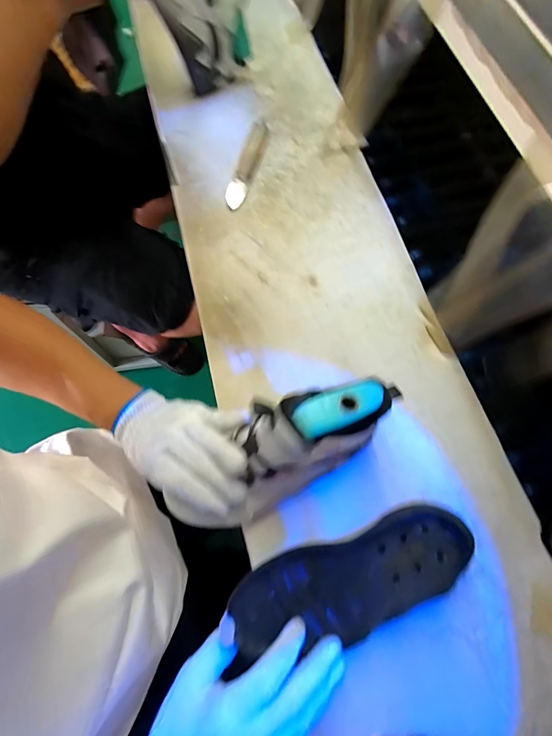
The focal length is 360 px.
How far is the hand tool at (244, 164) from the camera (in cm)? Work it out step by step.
Edges: (265, 120), (230, 210)
Actual size across the line of sight ≈ 14.4 cm
Size in pixels = √((265 − 230)² + (210 − 120)²) = 97 px
Depth = focal length × actual size / size in pixels = 360 × 14.4 / 97 = 53.4 cm
